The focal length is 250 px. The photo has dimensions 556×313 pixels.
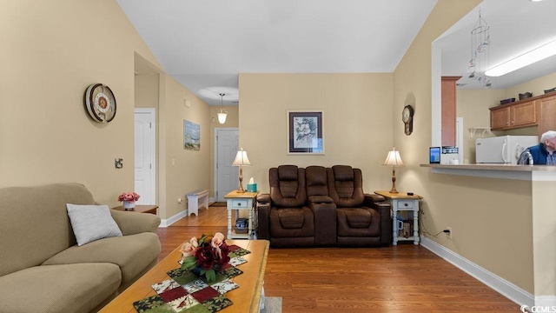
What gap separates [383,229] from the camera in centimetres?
337

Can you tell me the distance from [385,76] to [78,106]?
4373mm

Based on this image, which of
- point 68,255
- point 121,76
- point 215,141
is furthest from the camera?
point 215,141

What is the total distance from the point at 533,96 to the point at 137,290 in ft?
20.8

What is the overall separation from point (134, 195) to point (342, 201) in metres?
2.81

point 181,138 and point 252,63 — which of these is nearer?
point 252,63

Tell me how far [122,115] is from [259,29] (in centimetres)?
219

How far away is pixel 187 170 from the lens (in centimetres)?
521

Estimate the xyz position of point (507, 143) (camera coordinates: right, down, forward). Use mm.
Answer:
(3811, -209, 4137)

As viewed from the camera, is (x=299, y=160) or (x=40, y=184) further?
(x=299, y=160)

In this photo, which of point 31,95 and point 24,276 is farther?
point 31,95

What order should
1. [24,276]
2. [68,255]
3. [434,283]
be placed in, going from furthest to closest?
1. [434,283]
2. [68,255]
3. [24,276]

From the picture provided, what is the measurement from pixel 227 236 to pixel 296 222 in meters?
1.08

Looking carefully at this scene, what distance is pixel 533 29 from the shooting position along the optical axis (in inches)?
120

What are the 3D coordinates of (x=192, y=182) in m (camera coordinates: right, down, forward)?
(-1.87, 0.56, 5.46)

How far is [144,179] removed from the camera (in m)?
4.40

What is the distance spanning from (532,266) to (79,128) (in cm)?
425

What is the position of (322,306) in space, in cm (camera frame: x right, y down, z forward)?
(36, 121, 201)

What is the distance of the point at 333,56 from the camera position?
3945mm

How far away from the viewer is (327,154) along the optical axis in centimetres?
430

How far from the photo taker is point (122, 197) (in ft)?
9.43

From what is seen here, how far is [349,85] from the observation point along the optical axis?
4.31m

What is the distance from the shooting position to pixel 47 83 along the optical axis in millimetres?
2234
